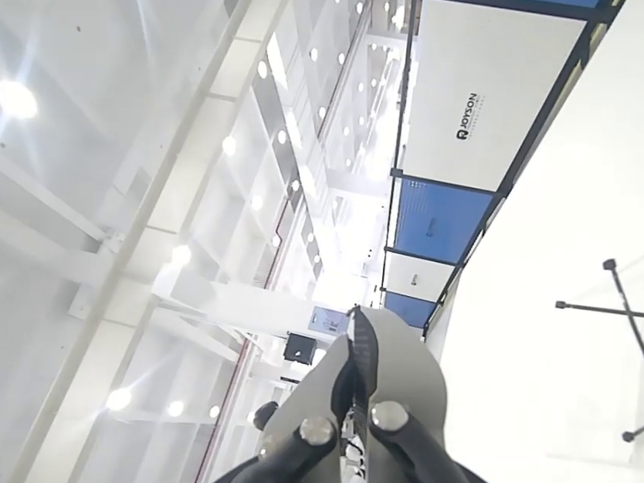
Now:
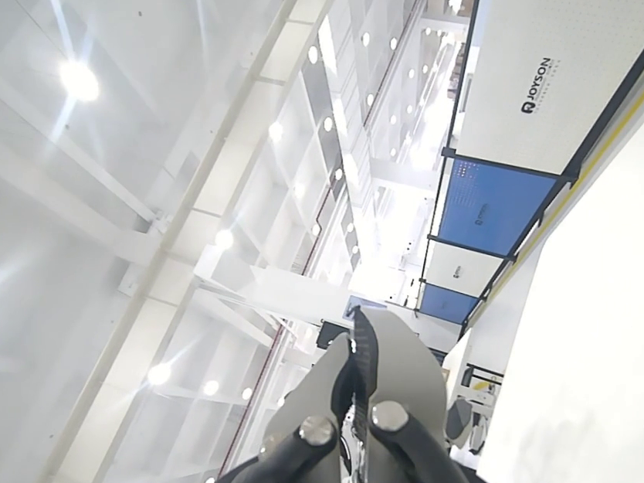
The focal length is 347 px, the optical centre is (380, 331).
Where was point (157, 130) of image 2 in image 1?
[103, 149]
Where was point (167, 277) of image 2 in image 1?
[122, 296]
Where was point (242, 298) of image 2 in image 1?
[203, 315]
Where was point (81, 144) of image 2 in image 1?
[19, 162]
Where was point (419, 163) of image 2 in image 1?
[374, 173]
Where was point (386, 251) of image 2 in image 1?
[347, 259]
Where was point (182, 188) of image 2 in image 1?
[133, 206]
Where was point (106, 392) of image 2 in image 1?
[60, 420]
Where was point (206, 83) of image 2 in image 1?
[153, 99]
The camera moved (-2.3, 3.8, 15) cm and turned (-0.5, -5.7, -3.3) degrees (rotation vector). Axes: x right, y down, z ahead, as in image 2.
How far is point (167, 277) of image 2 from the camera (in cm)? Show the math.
In image 1: (122, 296)
Lens distortion: small
Without the rotation = (122, 296) rotated by (0.5, 5.7, 3.3) degrees = (174, 282)
Shift in x = 174 - 167 = 7 px, too small to triangulate
Depth by eye: about 325.3 cm
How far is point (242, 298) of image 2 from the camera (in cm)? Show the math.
In image 1: (203, 315)
Lens distortion: small
Without the rotation = (203, 315) rotated by (0.5, 5.7, 3.3) degrees = (246, 304)
Shift in y = 304 - 298 = 6 px, too small to triangulate
Depth by eye: about 397.0 cm
